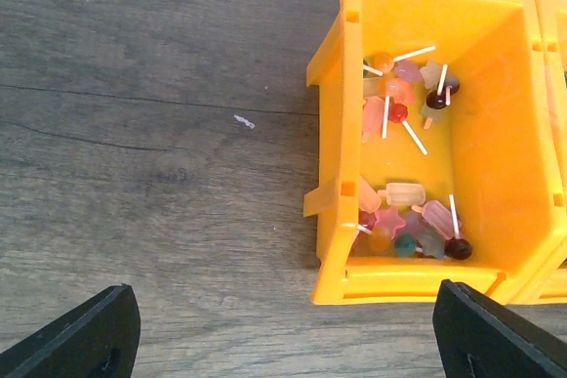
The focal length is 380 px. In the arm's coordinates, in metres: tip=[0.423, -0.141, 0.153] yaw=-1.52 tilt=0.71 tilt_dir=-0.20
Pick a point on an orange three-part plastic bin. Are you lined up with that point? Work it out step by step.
Orange three-part plastic bin: at (501, 148)
Spot straight below the gripper: (238, 283)
Gap right in the image ≈ 0.151 m
Gap up in the image ≈ 0.076 m
Image right, in the arm's axes = (cos(yaw), sin(yaw)) = (cos(-1.52), sin(-1.52)) = (0.051, -0.999)
Image up, in the arm's axes = (-sin(yaw), cos(yaw)) = (0.999, 0.051)
Move = gap right · image right + gap up · image up = 0.151 · (0.051, -0.999) + 0.076 · (0.999, 0.051) = (0.084, -0.147) m
Goal = tip + move = (0.423, -0.141) + (0.084, -0.147) = (0.507, -0.288) m
Distance to move = √(0.084² + (-0.147)²) = 0.169 m
Lined up (within 0.02 m)? 0.169 ≥ 0.02, so no
